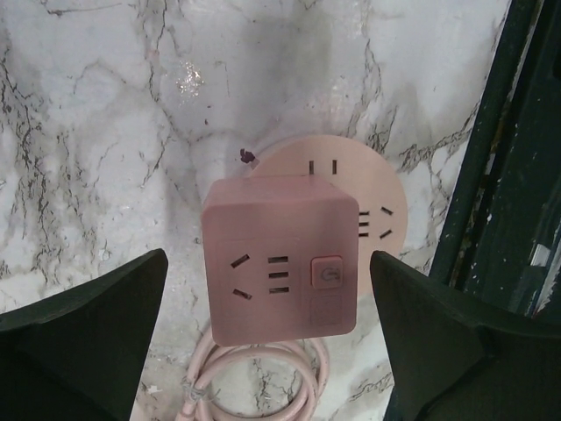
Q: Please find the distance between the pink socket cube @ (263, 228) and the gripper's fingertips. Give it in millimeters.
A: 28
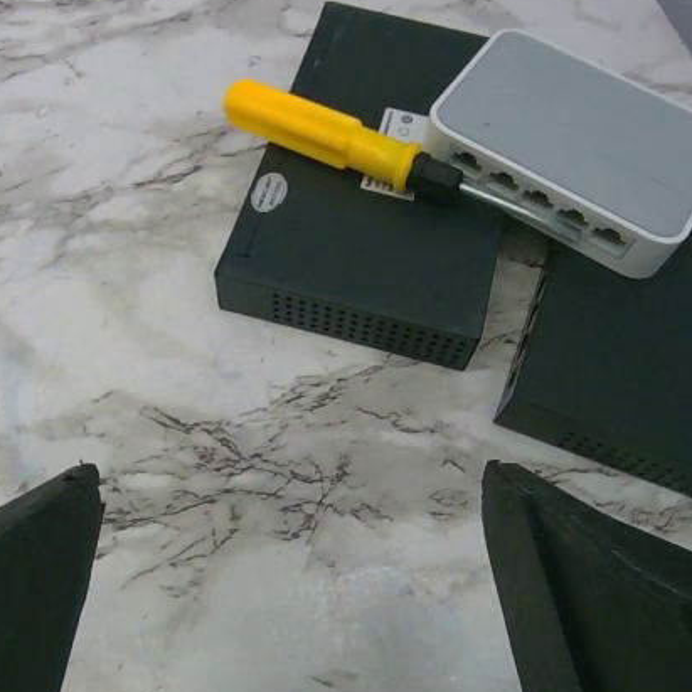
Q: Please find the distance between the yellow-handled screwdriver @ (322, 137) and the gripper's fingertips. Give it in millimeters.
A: 157
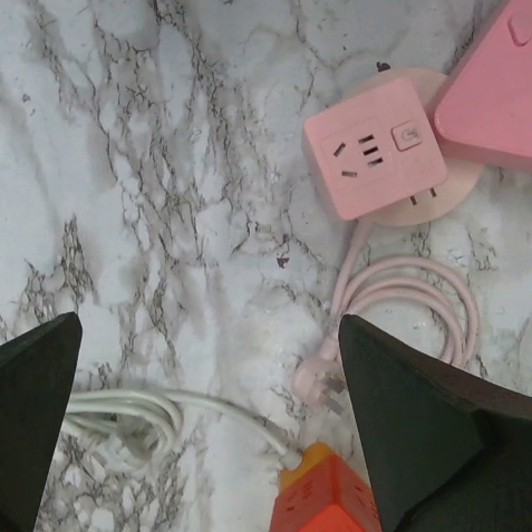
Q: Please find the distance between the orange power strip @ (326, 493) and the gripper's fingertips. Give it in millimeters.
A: 166
